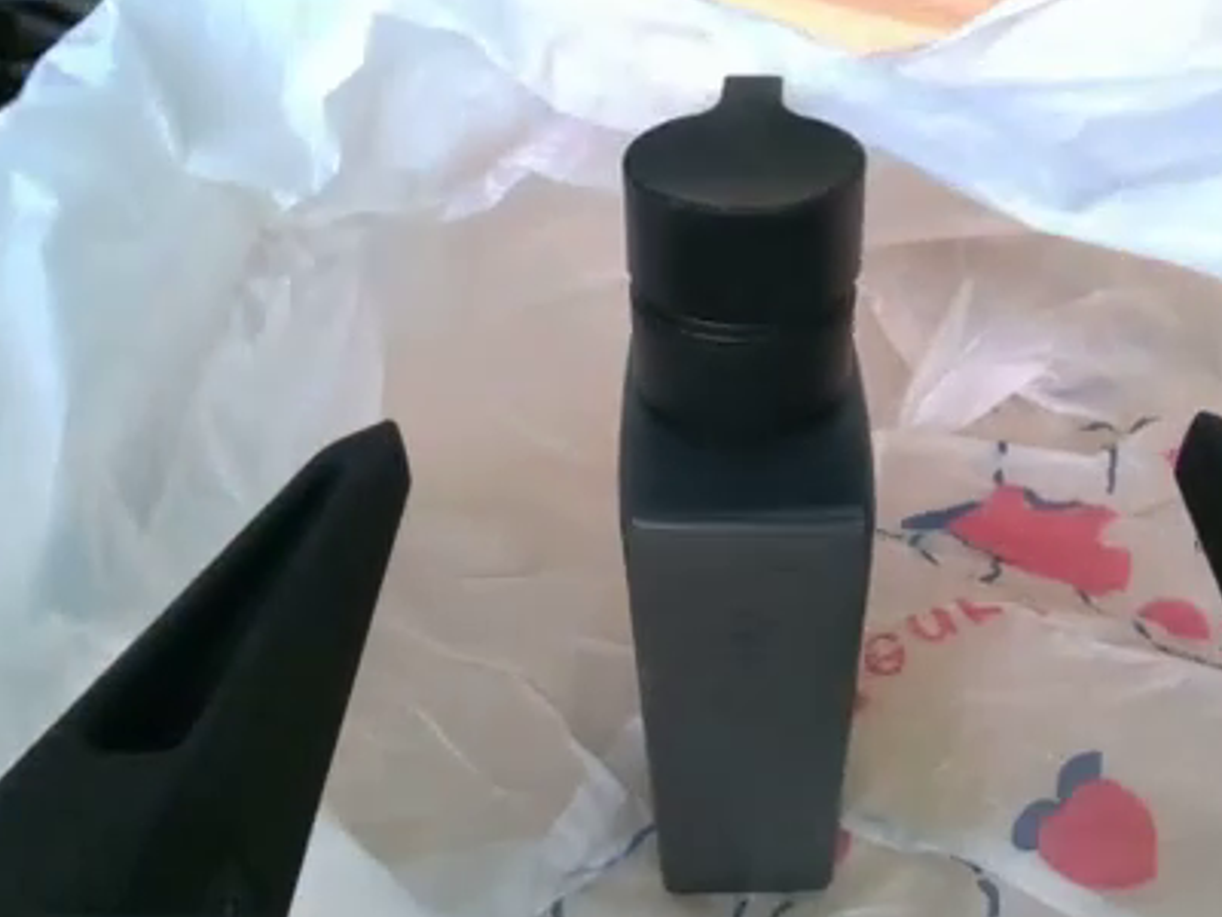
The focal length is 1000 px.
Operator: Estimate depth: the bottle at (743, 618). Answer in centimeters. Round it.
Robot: 14
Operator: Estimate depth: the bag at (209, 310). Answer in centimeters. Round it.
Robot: 15
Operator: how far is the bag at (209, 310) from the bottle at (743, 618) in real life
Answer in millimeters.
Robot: 91
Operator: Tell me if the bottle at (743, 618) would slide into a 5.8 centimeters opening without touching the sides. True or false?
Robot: true
